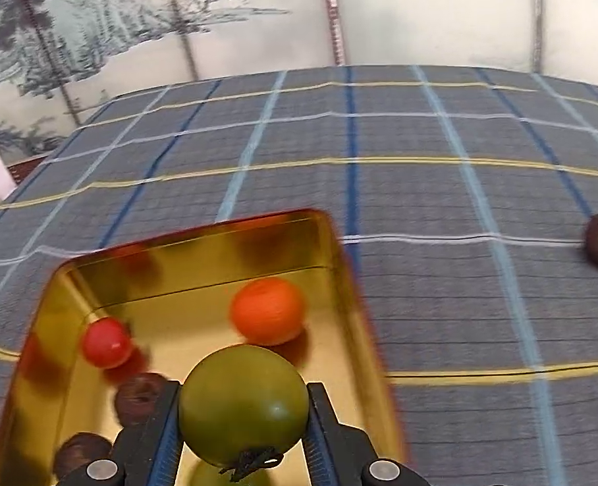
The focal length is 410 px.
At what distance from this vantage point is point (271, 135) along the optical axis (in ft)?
1.401

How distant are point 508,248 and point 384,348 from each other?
0.409ft

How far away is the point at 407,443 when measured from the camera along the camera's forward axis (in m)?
0.169

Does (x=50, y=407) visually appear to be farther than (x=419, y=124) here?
No

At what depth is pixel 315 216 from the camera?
0.756ft

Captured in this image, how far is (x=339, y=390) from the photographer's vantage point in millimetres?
196

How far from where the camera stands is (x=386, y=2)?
78.1 centimetres

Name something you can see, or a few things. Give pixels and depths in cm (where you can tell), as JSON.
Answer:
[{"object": "gold-lined tin", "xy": [344, 296]}, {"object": "red fruit", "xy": [105, 342], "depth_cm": 20.4}, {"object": "green fruit", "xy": [242, 413], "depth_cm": 8.7}, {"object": "orange fruit", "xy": [267, 309], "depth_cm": 20.2}]

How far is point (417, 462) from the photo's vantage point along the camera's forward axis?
0.161 m

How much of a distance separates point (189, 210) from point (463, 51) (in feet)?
2.670

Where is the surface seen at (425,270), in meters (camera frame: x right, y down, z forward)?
(0.082, 0.016, 0.253)

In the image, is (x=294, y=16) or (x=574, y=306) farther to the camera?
(x=294, y=16)

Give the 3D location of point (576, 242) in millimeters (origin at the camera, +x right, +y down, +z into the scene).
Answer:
(214, -7, 257)

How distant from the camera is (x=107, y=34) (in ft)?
3.441

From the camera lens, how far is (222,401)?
0.292 feet

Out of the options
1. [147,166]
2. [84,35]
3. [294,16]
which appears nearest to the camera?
[147,166]

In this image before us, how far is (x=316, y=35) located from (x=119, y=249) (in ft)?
2.757

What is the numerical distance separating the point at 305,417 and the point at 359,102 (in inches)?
17.42
